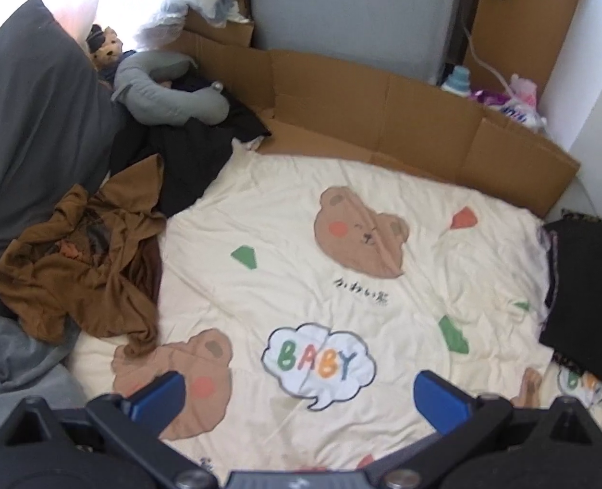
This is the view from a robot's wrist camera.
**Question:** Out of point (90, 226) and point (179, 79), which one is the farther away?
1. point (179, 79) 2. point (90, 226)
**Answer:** 1.

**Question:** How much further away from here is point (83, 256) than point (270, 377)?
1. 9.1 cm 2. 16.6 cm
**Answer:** 1.

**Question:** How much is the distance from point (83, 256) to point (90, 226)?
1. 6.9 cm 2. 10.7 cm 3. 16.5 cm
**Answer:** 1.

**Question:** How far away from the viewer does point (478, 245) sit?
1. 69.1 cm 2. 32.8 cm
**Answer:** 1.

